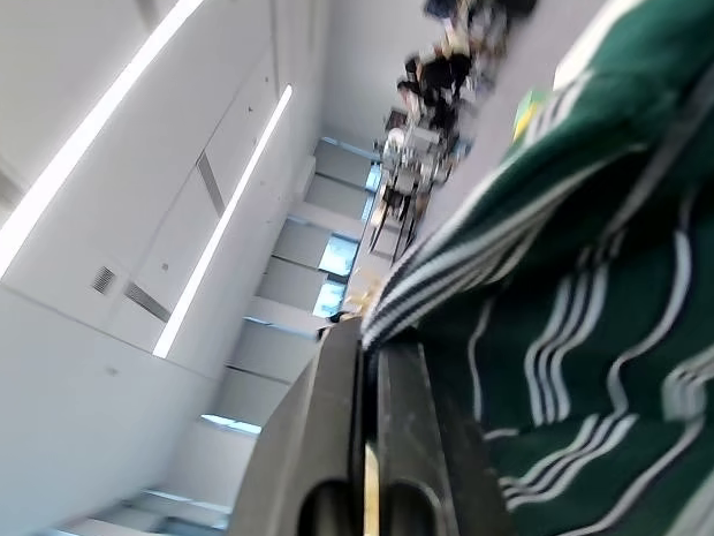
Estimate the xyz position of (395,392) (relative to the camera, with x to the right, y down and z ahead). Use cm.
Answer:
(0.7, 2.4, 6.5)

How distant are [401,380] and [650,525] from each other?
0.411 feet

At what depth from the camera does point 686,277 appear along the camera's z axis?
11.3cm

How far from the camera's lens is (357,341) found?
77mm

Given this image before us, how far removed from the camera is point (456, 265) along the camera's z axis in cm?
7.4

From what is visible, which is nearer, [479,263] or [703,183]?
[479,263]

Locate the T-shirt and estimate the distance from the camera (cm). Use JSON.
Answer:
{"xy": [559, 288], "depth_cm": 11.2}

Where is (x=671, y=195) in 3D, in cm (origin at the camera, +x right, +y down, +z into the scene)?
(9.0, -2.1, 10.0)

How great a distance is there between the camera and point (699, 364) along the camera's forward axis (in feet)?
0.376

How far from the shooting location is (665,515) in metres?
0.113

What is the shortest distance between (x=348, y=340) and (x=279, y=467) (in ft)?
0.097

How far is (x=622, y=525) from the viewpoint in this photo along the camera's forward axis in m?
0.117

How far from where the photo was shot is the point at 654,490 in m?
0.114

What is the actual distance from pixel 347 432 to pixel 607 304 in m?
0.105

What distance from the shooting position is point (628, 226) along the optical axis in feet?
0.346

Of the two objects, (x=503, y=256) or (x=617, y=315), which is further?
(x=617, y=315)
